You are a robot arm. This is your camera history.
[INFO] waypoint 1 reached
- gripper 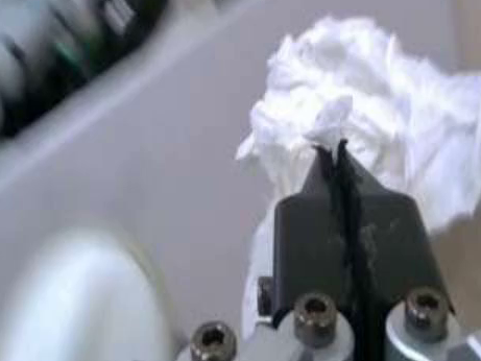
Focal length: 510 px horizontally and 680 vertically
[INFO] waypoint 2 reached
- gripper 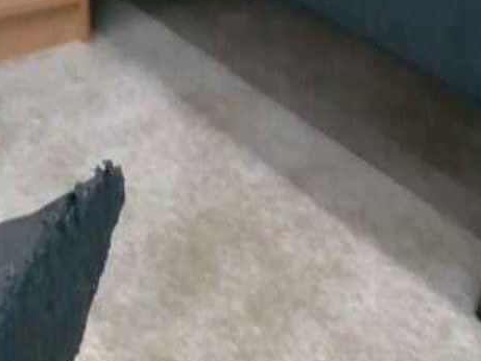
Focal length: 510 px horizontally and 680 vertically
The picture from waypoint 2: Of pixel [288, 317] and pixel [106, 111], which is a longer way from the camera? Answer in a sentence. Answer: Of the two, pixel [288, 317] and pixel [106, 111], the farther is pixel [106, 111].
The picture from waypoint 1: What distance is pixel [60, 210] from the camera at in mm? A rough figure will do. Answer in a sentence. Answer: Seen from the camera, pixel [60, 210] lies at a depth of 530 millimeters.
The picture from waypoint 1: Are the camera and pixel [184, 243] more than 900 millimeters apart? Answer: No
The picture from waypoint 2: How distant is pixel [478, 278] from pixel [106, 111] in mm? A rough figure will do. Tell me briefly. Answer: The straight-line distance between pixel [106, 111] and pixel [478, 278] is 541 millimeters.
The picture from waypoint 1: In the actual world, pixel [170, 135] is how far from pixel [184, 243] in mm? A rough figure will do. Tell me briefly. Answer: The distance of pixel [170, 135] from pixel [184, 243] is about 99 millimeters.
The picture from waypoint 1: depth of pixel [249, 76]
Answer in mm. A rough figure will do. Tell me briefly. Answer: The camera is separated from pixel [249, 76] by 621 millimeters.
